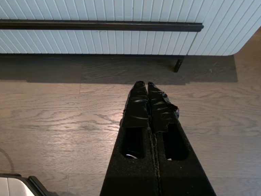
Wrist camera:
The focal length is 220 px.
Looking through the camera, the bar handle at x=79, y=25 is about 52.9 cm away.
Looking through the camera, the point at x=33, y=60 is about 80.0 cm away.
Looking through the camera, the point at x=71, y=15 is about 51.1 cm away.
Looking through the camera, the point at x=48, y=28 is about 53.7 cm away.
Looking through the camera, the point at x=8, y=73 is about 78.2 cm away.
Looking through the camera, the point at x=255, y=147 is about 69.0 cm away.
